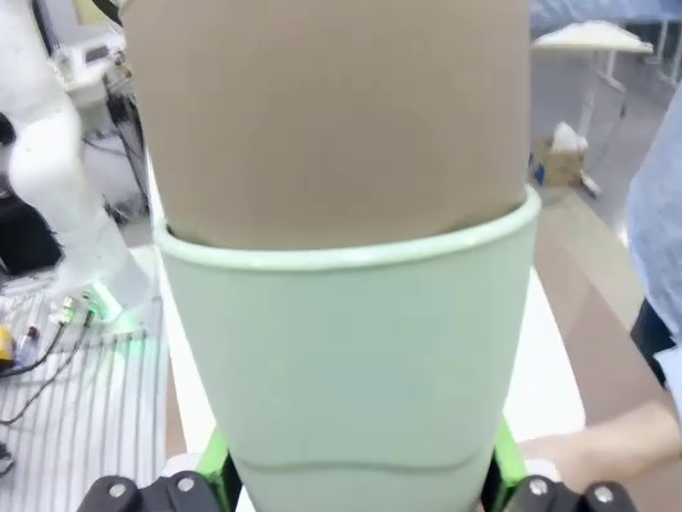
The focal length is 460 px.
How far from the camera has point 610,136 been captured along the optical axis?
2.712 metres

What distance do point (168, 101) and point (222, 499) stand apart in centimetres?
9.0

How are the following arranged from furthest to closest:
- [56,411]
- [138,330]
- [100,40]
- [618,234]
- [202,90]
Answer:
[100,40] > [618,234] > [138,330] > [56,411] > [202,90]

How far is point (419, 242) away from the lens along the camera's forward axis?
0.206 feet

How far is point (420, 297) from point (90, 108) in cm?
249.4

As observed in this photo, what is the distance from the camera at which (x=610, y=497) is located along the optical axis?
78 millimetres

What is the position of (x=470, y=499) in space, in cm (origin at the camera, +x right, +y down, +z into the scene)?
(3.2, 5.9, 9.8)

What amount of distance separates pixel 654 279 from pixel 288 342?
66.0 centimetres

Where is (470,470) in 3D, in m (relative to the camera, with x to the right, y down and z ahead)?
(0.029, 0.047, 0.090)

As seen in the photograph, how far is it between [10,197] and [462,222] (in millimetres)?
2321

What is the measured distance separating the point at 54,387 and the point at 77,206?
33.0cm

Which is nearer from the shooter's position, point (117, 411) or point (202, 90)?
point (202, 90)

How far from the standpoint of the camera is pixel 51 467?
1.884 ft

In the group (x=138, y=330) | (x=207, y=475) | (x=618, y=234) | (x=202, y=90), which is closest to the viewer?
(x=202, y=90)

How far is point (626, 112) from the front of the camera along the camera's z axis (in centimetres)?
302.5

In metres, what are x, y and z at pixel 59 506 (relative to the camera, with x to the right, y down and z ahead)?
(-0.427, 0.377, 0.527)

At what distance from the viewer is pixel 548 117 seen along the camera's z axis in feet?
9.319

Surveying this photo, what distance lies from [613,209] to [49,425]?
251.4cm

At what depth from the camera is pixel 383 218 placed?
6.2 cm

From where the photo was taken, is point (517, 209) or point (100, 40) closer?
point (517, 209)

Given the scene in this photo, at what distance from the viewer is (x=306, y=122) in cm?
5.7

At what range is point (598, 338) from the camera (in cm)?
52.8
